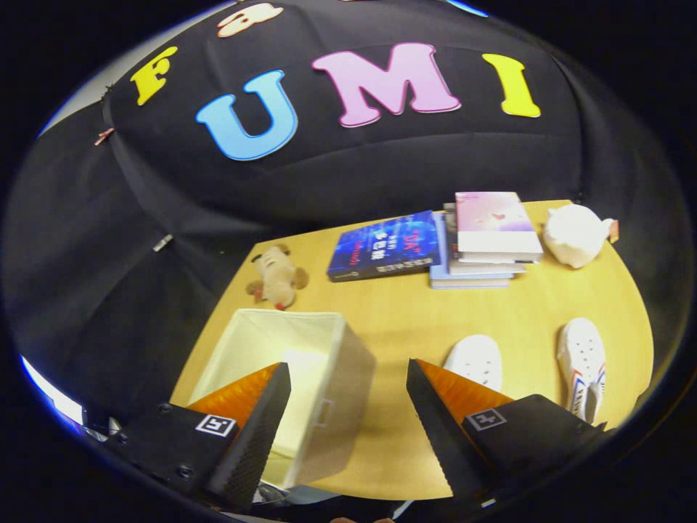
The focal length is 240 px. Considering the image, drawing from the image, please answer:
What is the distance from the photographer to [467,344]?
324mm

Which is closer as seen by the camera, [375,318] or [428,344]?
[428,344]

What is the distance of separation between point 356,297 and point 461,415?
1.523 feet

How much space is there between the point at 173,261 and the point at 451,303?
3.801ft

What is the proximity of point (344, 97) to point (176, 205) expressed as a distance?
2.882 ft

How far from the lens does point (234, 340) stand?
1.099ft

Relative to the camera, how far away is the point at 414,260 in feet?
1.580

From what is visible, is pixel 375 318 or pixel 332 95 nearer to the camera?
pixel 375 318

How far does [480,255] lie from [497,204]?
8.12 inches

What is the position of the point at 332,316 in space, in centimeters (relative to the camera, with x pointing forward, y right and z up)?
(29.0, -2.0, -7.9)

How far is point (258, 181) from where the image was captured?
78.0cm

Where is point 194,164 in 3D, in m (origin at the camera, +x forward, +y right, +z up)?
(0.725, -0.604, 0.447)

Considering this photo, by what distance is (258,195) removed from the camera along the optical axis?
32.69 inches

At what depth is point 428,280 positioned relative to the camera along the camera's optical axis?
50.3 cm

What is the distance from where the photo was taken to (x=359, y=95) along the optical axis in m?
0.516

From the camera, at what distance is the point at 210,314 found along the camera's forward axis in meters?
1.047

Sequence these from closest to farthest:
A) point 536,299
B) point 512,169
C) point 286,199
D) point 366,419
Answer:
point 366,419 < point 536,299 < point 512,169 < point 286,199

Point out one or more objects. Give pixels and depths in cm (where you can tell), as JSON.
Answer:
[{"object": "table", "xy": [401, 319], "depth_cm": 44.4}, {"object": "plush toy", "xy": [276, 280], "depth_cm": 59.7}, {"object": "white plush", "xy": [573, 233]}]
